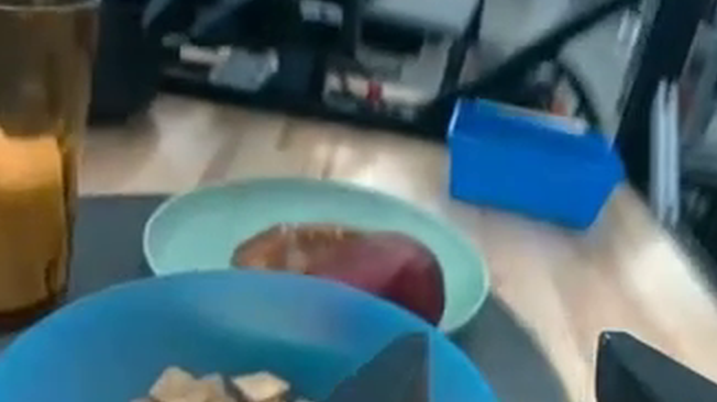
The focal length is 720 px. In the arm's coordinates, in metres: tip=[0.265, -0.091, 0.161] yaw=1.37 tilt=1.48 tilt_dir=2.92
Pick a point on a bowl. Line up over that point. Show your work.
Bowl: pixel (183, 387)
Where the gripper would land: below the image
Offset right in the image ≈ -0.091 m
Offset up in the image ≈ 0.151 m
Image right, in the arm's axes = (cos(yaw), sin(yaw)) = (cos(1.37), sin(1.37)) = (0.199, 0.980)
Image up, in the arm's axes = (-sin(yaw), cos(yaw)) = (-0.980, 0.199)
Move = offset right * image right + offset up * image up = -0.091 * (0.199, 0.980) + 0.151 * (-0.980, 0.199) = (-0.166, -0.059) m
New position = tip + move = (0.265, -0.091) + (-0.166, -0.059) = (0.099, -0.150) m
Distance to move = sqrt((-0.166)^2 + (-0.059)^2) = 0.176 m
Lined up before moving (within 0.02 m)? 0.176 >= 0.02, so no
